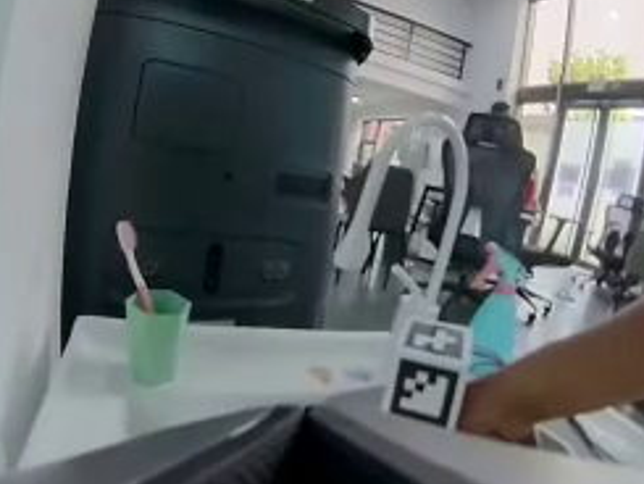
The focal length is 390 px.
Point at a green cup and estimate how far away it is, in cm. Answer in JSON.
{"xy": [153, 335], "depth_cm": 40.4}
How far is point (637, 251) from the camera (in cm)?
176.8
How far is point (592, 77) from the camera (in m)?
4.824
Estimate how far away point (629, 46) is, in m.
4.272
